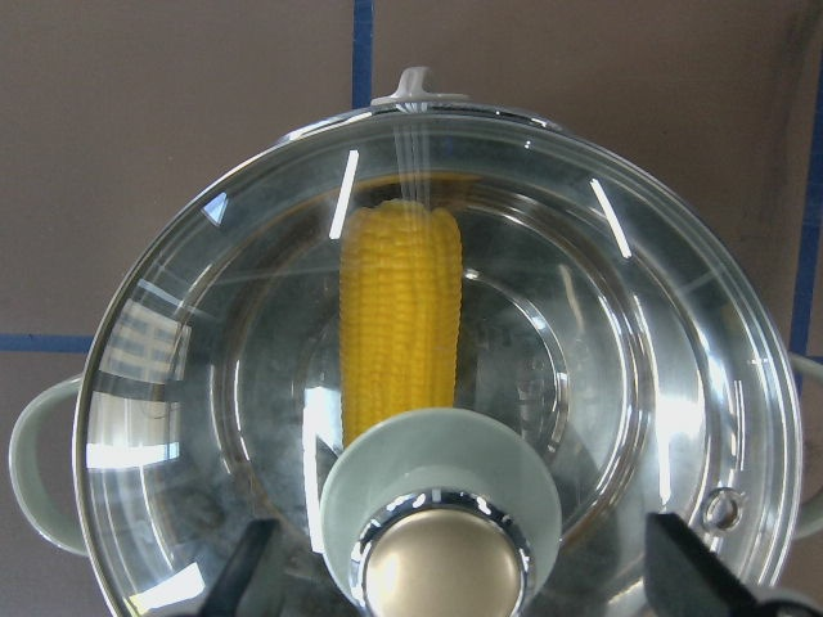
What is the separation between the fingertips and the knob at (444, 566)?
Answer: Around 1.9 centimeters, I'd say.
